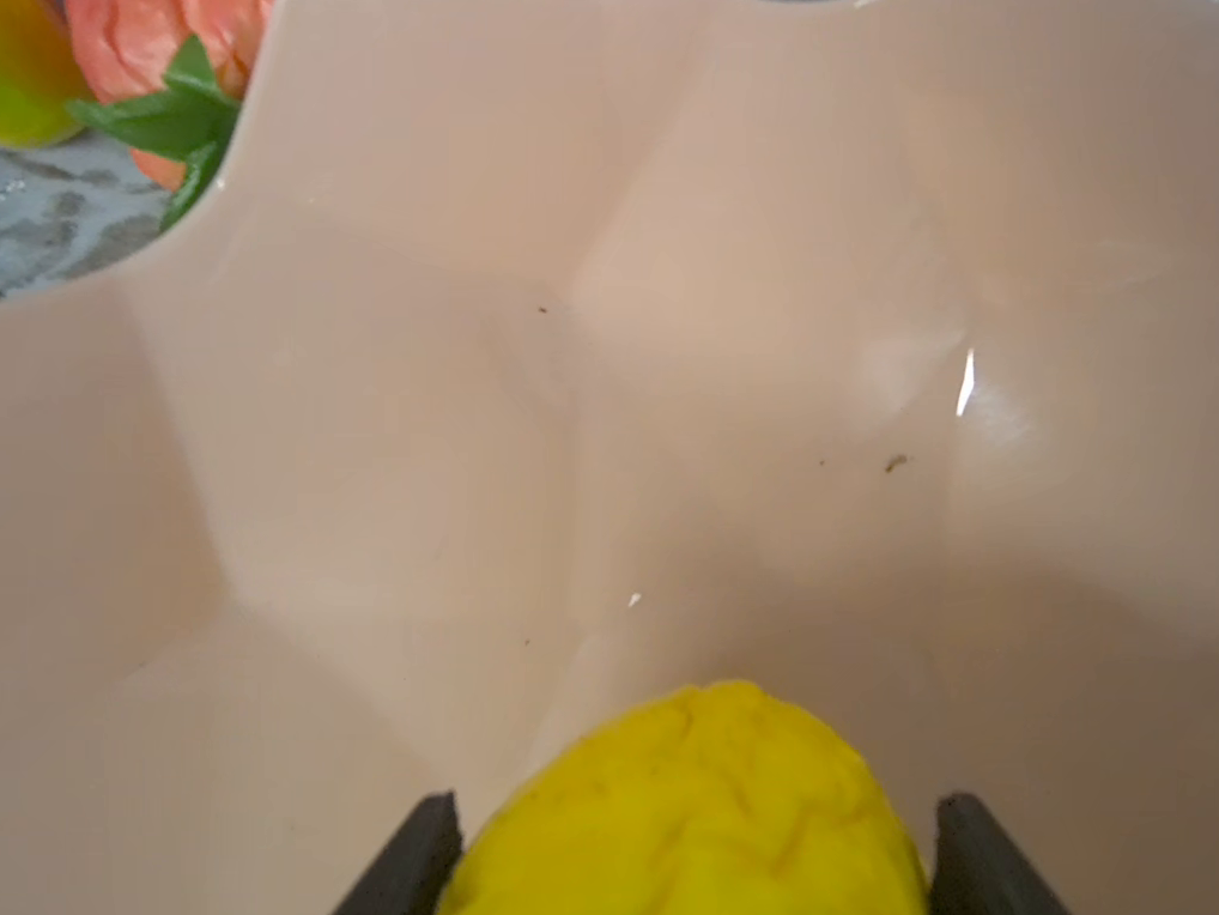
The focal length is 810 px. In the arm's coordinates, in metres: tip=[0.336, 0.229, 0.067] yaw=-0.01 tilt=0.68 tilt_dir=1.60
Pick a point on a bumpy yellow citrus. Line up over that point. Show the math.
Bumpy yellow citrus: at (689, 898)
Where the gripper would land: (691, 837)
Offset right in the image ≈ 0.000 m
Offset up in the image ≈ 0.002 m
Image right, in the arm's axes = (cos(yaw), sin(yaw)) = (cos(-0.01), sin(-0.01)) = (1.000, -0.010)
Image up, in the arm's axes = (-sin(yaw), cos(yaw)) = (0.010, 1.000)
Move = offset right × image right + offset up × image up = 0.000 × (1.000, -0.010) + 0.002 × (0.010, 1.000) = (0.000, 0.002) m
Target = tip + move = (0.336, 0.229) + (0.000, 0.002) = (0.336, 0.231) m
Distance to move = √(0.000² + 0.002²) = 0.002 m
Lined up before the move (within 0.02 m)? 0.002 < 0.02, so yes
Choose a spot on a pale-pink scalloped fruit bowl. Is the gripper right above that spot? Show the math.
Pale-pink scalloped fruit bowl: at (689, 291)
Where the gripper would land: (691, 837)
Offset right in the image ≈ -0.002 m
Offset up in the image ≈ 0.069 m
Image right, in the arm's axes = (cos(yaw), sin(yaw)) = (cos(-0.01), sin(-0.01)) = (1.000, -0.010)
Image up, in the arm's axes = (-sin(yaw), cos(yaw)) = (0.010, 1.000)
Move = offset right × image right + offset up × image up = -0.002 × (1.000, -0.010) + 0.069 × (0.010, 1.000) = (-0.001, 0.069) m
Target = tip + move = (0.336, 0.229) + (-0.001, 0.069) = (0.335, 0.298) m
Distance to move = √((-0.001)² + 0.069²) = 0.069 m
Lined up (within 0.02 m)? 0.069 ≥ 0.02, so no
